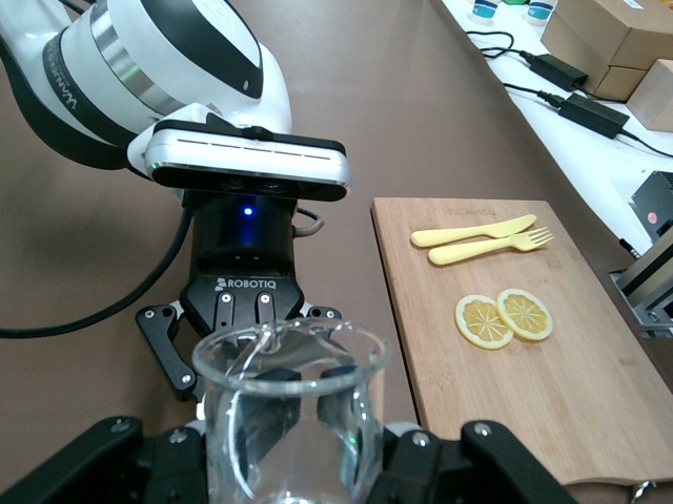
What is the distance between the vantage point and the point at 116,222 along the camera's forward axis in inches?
17.82

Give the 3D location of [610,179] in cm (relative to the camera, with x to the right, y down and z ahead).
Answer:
(42.3, -11.7, 63.0)

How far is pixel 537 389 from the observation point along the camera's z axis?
0.359 meters

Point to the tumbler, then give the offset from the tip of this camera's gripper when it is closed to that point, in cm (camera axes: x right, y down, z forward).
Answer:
[290, 419], offset (-0.3, -1.2, -4.8)

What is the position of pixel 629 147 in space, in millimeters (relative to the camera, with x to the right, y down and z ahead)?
(506, -185, 703)

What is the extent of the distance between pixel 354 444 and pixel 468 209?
0.440 metres

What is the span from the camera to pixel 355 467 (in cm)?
9.4

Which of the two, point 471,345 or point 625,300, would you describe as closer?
point 471,345

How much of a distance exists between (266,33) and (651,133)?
0.769 metres

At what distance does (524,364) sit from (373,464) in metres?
0.326

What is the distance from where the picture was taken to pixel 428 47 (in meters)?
0.872

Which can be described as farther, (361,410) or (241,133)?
(241,133)

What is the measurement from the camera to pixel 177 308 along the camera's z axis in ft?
0.748

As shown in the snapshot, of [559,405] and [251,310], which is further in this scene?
[559,405]

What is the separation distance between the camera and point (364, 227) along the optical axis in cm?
49.1

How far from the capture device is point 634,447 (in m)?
0.334

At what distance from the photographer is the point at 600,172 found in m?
0.638

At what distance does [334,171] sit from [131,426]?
0.143m
